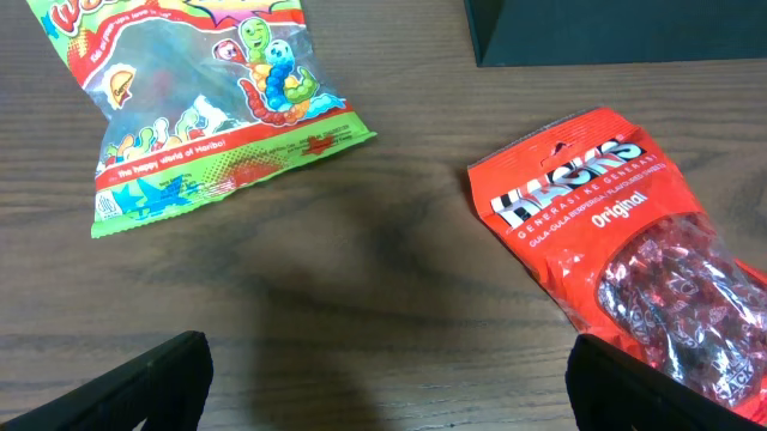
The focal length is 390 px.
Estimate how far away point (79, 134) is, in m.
0.218
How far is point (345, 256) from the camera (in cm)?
20.1
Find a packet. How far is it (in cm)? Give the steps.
Location: (587, 202)
Edge pixels: (577, 329), (706, 216)
Apparent size = √((706 − 577)² + (329 − 216)²) = 171 px
True size ≈ 8.0 cm
Distance = focal length × true size ÷ apparent size = 390 × 8.0 ÷ 171 = 18.2 cm
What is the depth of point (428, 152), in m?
0.224
